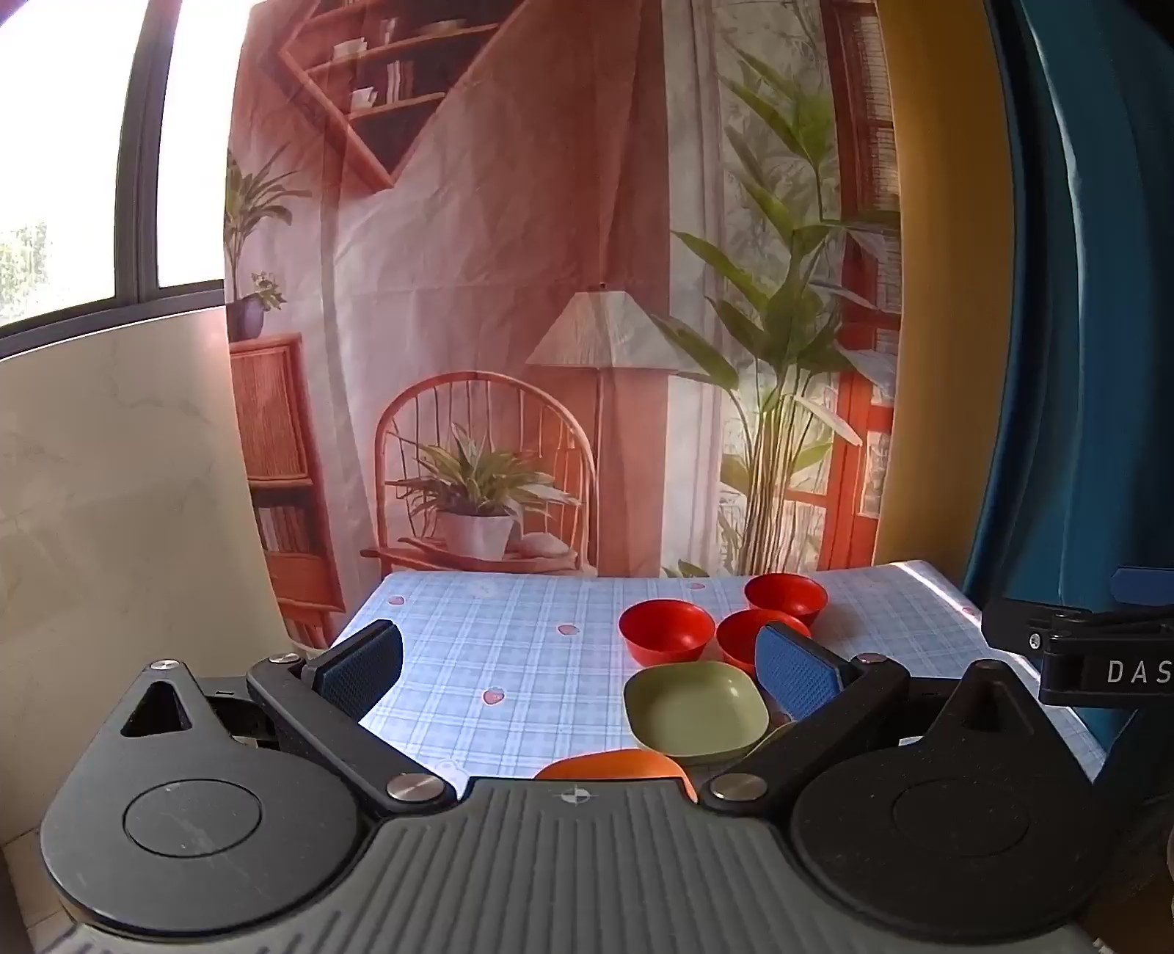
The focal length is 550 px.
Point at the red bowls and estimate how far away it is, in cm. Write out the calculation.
Pixel: (666, 630)
Edges: (621, 637), (716, 624)
Apparent size = √((716 - 621)² + (637 - 624)²) = 96 px
Real size ≈ 11.3 cm
Depth = focal length × real size / apparent size = 550 × 11.3 / 96 = 64.7 cm
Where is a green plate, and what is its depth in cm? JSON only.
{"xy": [694, 709], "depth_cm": 54.2}
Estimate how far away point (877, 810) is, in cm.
5.0
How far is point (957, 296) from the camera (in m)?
0.672
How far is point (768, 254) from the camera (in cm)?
71.0
